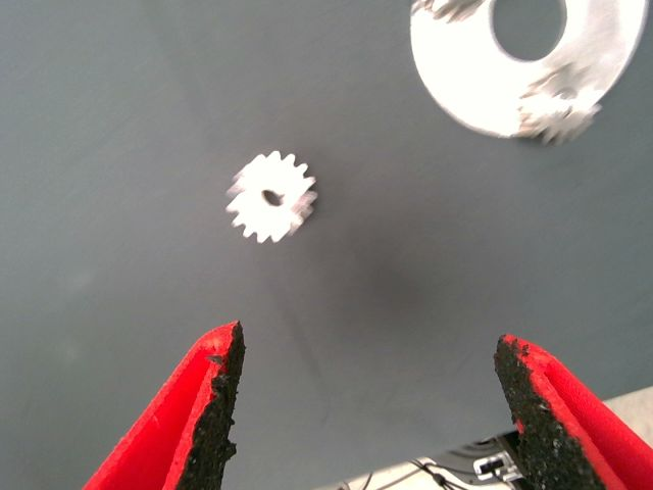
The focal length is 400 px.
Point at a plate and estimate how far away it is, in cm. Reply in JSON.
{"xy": [480, 92], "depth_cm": 25.8}
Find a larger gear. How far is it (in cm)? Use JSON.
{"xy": [271, 196], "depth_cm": 26.5}
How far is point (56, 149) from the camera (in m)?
0.276
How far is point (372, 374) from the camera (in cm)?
32.3
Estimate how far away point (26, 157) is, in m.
0.278
